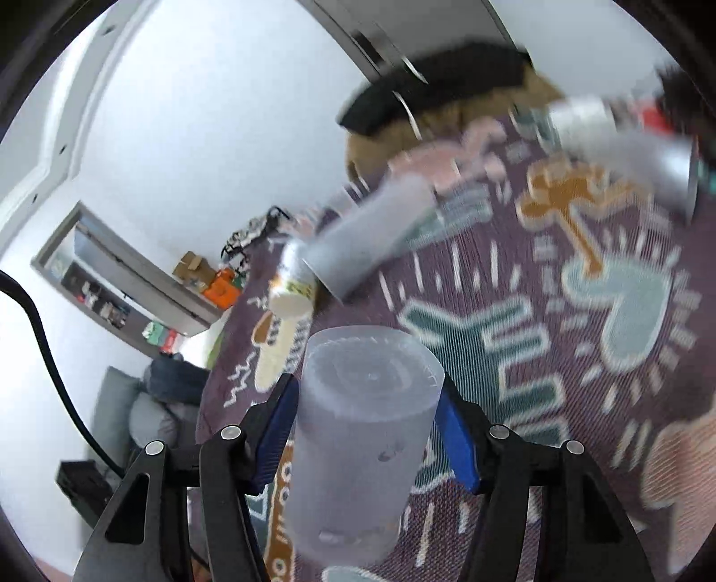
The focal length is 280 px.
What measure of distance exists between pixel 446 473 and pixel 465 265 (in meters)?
0.200

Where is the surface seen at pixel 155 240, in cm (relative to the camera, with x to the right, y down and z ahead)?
(-201.7, -65.9, 208.1)

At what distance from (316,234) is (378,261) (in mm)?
191

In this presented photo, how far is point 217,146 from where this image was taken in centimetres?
144.8

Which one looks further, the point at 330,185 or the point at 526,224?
the point at 330,185

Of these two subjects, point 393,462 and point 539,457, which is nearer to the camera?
point 539,457

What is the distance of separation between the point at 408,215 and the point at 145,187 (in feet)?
8.062

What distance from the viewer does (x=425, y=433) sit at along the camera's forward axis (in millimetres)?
95

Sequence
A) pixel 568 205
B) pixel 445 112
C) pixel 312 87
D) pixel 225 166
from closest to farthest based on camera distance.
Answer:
pixel 568 205, pixel 445 112, pixel 312 87, pixel 225 166

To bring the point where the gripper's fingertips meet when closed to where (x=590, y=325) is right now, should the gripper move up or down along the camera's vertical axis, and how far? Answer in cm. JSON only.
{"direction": "up", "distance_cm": 2.3}

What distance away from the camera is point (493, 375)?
196mm

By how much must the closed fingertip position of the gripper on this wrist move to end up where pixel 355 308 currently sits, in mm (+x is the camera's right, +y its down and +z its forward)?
(-10, -36, 206)

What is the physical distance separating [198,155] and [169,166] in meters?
0.310

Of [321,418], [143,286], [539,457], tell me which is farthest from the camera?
[143,286]

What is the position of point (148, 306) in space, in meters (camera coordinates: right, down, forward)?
(-2.501, -0.019, 2.511)

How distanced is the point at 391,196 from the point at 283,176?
5.415ft

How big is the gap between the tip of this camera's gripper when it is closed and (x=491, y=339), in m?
0.137

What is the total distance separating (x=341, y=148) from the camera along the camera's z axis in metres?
1.514

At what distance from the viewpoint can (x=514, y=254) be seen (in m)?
0.241

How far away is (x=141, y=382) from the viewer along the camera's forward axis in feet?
4.987

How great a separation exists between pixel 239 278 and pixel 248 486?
247.5cm

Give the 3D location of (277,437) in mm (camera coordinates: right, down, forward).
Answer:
(-27, 42, 79)

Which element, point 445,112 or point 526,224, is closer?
point 526,224

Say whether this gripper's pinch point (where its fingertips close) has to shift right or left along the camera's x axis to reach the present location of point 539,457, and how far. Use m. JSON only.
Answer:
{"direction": "right", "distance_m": 0.051}

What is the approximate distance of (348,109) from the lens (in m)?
0.544

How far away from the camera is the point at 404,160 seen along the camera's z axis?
0.396 m

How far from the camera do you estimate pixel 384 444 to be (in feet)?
0.286
